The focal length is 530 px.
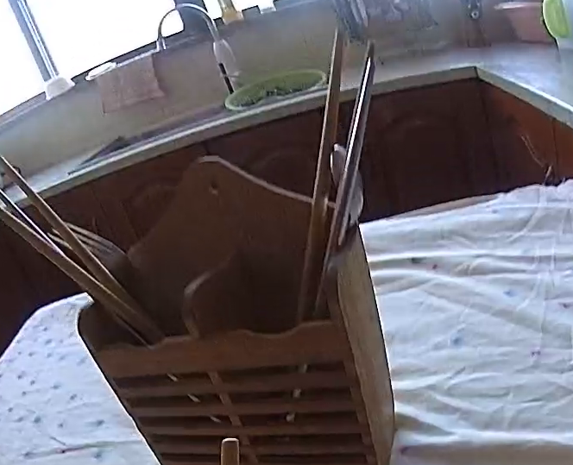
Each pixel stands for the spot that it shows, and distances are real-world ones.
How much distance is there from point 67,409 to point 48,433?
3.4 cm

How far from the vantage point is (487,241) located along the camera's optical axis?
0.493 metres

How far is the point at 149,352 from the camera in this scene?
0.262m

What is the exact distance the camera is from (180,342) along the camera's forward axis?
0.253 m

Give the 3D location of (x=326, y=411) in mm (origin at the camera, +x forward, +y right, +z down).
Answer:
(251, 21, 87)

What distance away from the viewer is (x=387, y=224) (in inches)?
22.58

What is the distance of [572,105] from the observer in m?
0.707

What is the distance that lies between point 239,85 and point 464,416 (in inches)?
60.01

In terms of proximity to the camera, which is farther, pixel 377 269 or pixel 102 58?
pixel 102 58

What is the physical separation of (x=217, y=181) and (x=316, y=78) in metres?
1.292

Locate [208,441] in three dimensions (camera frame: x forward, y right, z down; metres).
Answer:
(0.284, -0.044, 0.118)

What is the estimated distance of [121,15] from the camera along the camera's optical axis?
6.362 ft

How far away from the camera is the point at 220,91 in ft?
5.954

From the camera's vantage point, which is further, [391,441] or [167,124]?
[167,124]

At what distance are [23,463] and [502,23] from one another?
1.695m

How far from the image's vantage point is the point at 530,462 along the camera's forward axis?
255 millimetres

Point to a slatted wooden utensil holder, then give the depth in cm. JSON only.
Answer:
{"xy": [264, 402], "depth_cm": 25.9}
